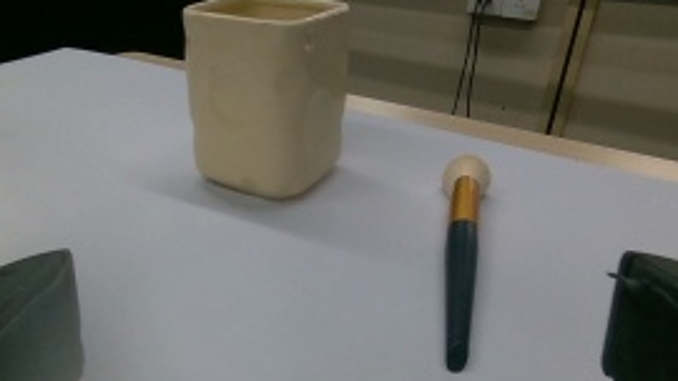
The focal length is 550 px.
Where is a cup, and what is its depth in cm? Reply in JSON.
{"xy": [264, 38], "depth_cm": 28.5}
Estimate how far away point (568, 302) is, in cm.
26.0
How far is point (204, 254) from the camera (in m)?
0.293
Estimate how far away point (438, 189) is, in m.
0.361
